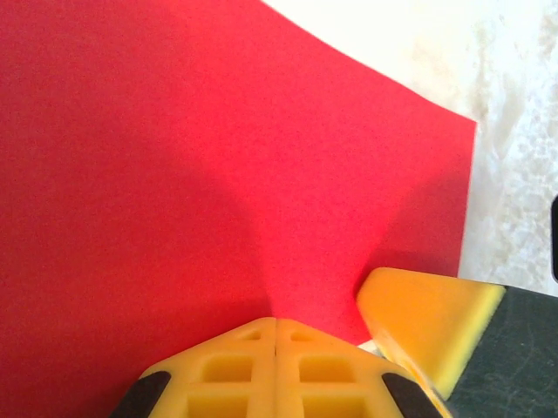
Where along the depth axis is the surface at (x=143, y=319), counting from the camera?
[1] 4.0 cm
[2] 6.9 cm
2
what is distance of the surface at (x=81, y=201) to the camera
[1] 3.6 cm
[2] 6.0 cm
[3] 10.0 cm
2
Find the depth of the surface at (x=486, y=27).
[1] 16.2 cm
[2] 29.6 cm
1
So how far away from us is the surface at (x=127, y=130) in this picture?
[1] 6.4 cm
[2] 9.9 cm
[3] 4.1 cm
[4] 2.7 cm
1
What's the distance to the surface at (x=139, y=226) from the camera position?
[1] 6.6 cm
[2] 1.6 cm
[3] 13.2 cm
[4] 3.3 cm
1
